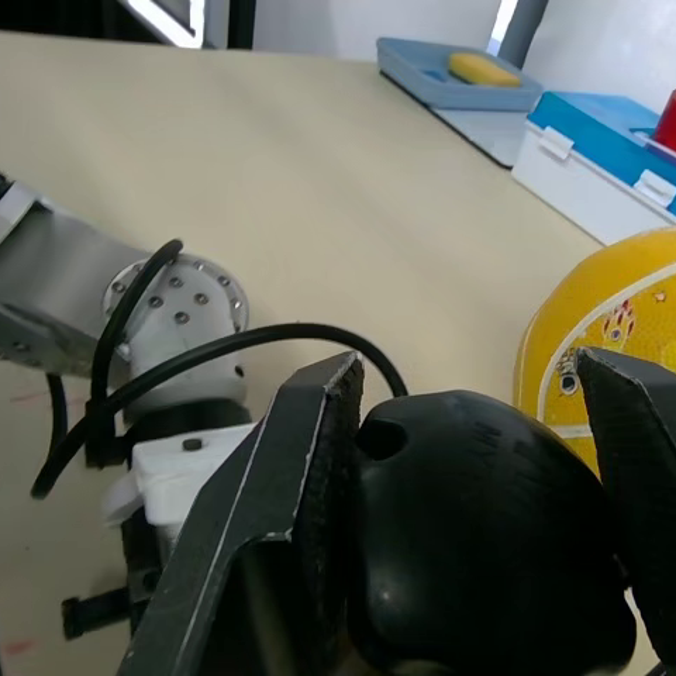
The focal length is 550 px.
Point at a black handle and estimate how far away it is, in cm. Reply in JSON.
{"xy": [487, 551], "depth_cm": 6.8}
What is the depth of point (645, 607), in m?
0.07
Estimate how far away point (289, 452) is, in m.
0.07
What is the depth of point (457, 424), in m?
0.08
